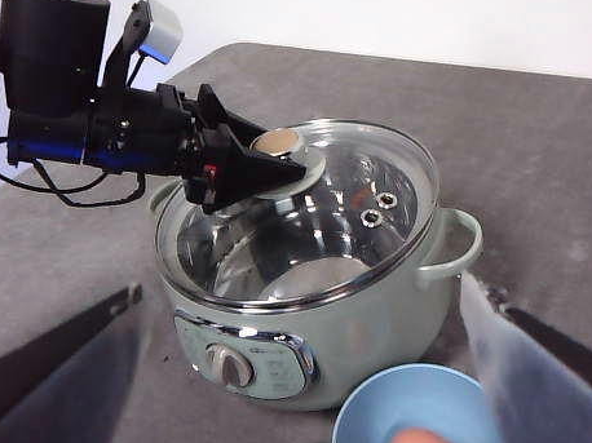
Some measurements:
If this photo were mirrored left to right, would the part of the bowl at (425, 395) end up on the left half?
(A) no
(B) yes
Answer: (B) yes
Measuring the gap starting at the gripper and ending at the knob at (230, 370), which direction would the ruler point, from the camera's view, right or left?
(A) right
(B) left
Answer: (B) left
